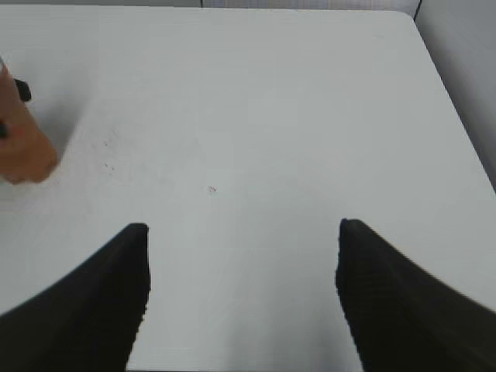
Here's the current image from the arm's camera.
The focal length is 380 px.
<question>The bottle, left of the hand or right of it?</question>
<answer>It's left for the bottle.</answer>
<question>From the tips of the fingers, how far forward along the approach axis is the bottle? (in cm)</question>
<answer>29.2 cm or so.</answer>
